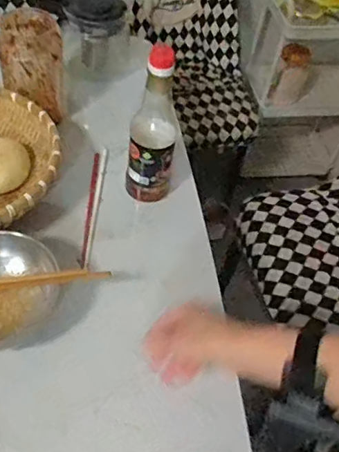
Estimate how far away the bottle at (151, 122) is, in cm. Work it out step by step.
Edges: (161, 42), (146, 202)
Physical size ≈ 21.8 cm
Size in the image = √((161 - 146)² + (202 - 42)²) = 161 px
Focal length ≈ 520 px
Depth = focal length · physical size / size in the image = 520 · 21.8 / 161 = 70.4 cm
